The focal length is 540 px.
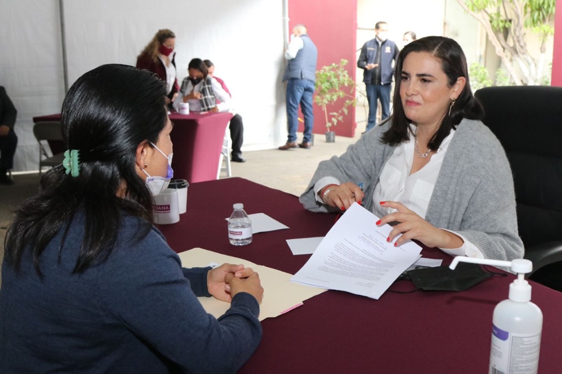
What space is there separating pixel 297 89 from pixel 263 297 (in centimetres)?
657

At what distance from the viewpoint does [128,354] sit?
2.89 feet

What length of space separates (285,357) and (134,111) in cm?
48

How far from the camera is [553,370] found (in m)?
0.85

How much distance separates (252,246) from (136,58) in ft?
19.0

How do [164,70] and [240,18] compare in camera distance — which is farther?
[240,18]

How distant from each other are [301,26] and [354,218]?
6631 mm

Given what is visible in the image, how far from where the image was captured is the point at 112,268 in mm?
796

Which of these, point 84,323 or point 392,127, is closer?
point 84,323

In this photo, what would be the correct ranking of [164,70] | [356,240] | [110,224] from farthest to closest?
[164,70] → [356,240] → [110,224]

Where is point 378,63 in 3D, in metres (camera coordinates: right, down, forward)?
(1.44, -1.82, 7.98)

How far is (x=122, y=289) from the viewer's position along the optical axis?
2.60ft

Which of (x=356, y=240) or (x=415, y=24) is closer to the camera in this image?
(x=356, y=240)

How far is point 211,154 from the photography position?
486cm

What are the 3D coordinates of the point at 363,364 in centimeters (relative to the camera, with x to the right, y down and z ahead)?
(13, 29, 88)

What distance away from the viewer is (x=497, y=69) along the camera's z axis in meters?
10.1

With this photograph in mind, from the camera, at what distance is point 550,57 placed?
8.82 m

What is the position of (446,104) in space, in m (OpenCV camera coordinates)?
(0.54, -0.27, 1.76)

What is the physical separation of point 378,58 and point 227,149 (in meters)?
3.33

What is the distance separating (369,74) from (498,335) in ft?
25.2

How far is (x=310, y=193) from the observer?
1806mm

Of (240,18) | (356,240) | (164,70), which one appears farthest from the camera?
(240,18)

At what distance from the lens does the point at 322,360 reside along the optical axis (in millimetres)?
895
